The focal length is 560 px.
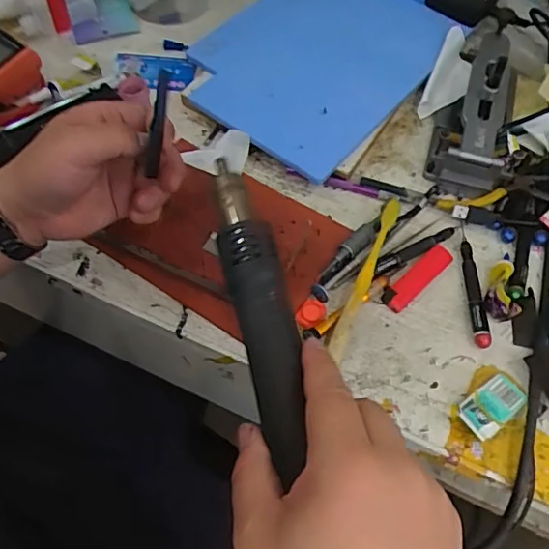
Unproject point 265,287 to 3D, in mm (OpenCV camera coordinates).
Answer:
(-5, 7, 312)

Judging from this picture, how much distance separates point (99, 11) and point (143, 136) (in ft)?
1.18

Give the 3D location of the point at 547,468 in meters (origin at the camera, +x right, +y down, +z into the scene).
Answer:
(0.206, 0.146, 0.419)

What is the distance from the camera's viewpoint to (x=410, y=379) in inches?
17.76

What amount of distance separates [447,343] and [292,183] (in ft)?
0.70

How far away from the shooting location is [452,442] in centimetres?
42.5

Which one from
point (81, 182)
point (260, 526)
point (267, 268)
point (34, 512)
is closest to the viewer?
point (260, 526)

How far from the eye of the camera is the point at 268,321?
1.016 ft

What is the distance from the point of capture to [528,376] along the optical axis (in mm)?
457

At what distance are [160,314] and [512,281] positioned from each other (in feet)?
1.01

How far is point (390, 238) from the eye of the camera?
525 mm

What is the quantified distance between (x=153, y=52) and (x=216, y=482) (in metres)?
0.49

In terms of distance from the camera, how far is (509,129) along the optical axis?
1.874ft

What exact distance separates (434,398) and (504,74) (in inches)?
12.93

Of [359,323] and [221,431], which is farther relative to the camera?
[221,431]

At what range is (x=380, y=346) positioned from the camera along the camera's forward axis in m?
0.46

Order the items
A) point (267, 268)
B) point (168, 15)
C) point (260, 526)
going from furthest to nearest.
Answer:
point (168, 15), point (267, 268), point (260, 526)

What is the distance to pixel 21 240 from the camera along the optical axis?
415mm

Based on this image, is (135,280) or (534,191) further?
(534,191)

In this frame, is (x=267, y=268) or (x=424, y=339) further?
(x=424, y=339)

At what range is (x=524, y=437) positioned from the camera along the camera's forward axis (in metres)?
0.42

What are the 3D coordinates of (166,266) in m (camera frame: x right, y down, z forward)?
(-0.093, -0.007, 0.481)

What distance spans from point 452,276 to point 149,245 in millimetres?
271
